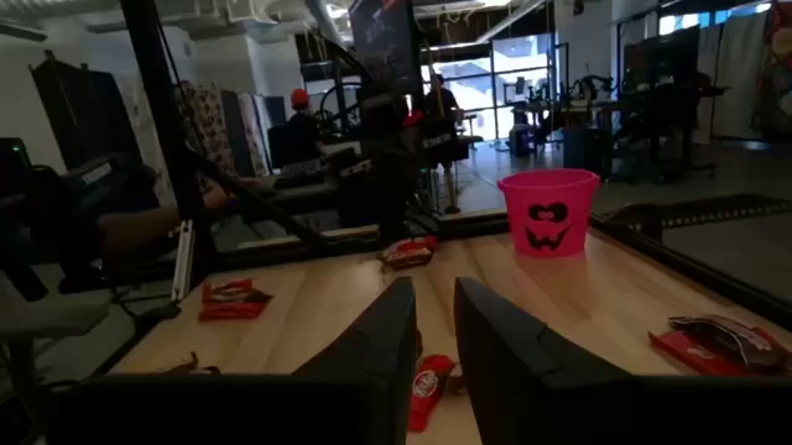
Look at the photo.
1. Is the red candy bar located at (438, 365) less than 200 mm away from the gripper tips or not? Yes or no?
No
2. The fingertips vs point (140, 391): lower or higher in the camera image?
Higher
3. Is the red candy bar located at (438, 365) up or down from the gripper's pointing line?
Down
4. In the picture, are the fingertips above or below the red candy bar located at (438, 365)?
Above
